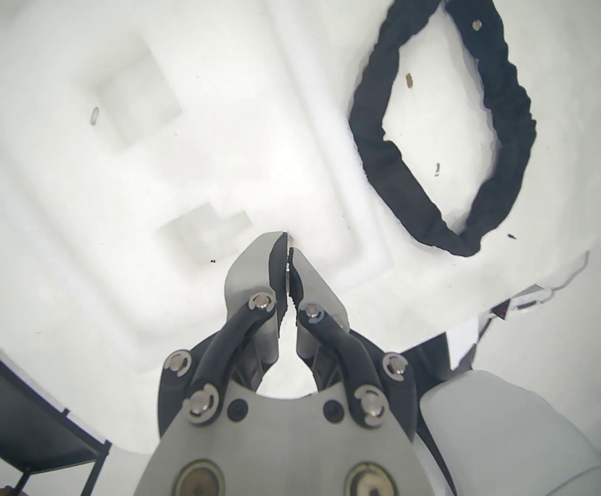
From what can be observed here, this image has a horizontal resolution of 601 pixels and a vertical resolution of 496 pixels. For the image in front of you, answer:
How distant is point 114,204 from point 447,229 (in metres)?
0.295

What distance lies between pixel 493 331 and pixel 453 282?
1.511 m

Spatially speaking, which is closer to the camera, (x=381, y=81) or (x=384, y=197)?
(x=381, y=81)

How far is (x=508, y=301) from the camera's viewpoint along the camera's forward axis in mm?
1089

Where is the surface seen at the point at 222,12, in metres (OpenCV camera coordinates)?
(-0.045, -0.167, 0.145)

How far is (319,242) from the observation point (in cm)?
21.5

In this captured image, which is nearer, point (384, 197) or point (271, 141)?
point (271, 141)

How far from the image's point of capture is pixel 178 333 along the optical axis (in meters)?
0.226

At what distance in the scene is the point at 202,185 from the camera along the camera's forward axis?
18.2 cm

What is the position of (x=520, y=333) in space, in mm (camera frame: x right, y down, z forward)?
(1492, 523, 1329)

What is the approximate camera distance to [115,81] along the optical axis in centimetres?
14.9

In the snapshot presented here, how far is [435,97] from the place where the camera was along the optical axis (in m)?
0.185

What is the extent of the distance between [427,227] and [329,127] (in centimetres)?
12.7

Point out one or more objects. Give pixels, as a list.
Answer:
- key (288,280)

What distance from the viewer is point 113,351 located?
222 millimetres

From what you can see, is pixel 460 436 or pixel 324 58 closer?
pixel 324 58

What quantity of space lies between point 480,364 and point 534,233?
1.634m

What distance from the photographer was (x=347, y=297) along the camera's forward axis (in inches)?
9.57
